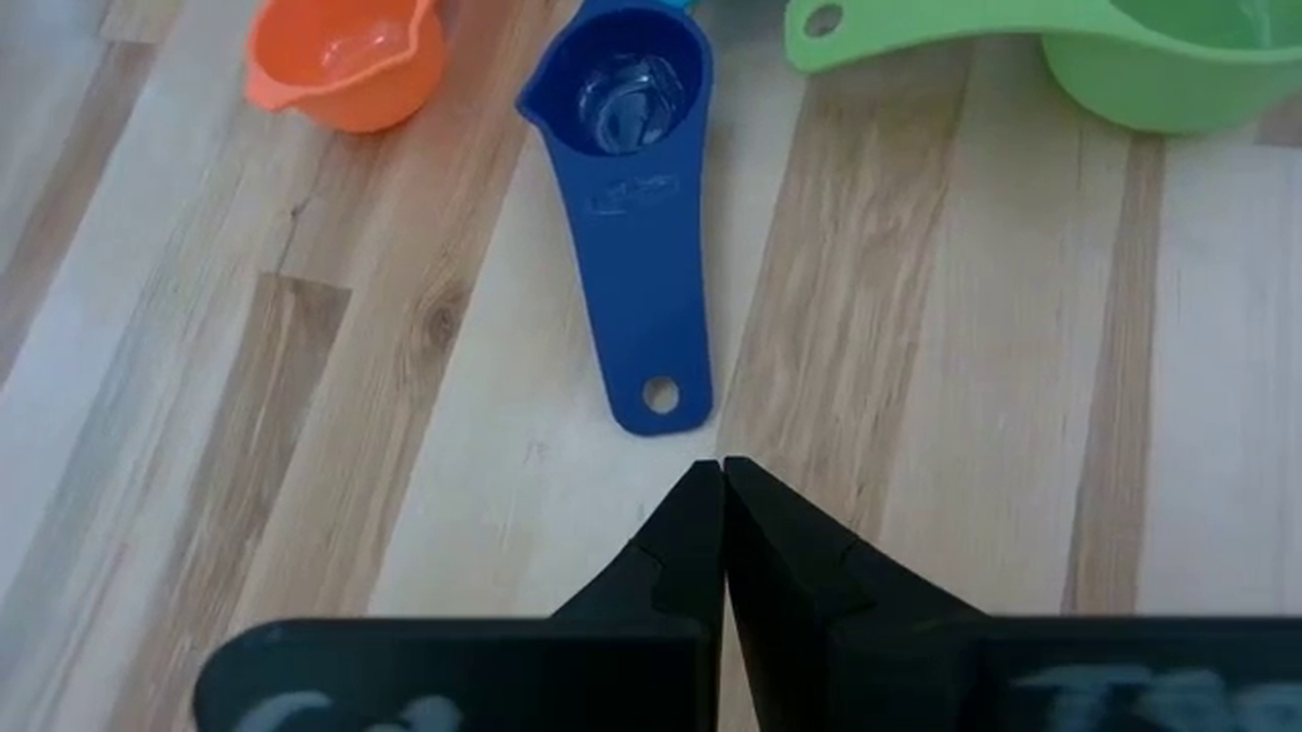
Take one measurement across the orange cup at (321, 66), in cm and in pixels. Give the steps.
Actual span ≈ 6.0 cm
Opposite edges: (249, 66), (444, 66)
Span in pixels = 444 - 249 = 195 px
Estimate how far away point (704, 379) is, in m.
0.18
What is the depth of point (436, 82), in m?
0.23
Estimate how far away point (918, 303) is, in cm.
17.9
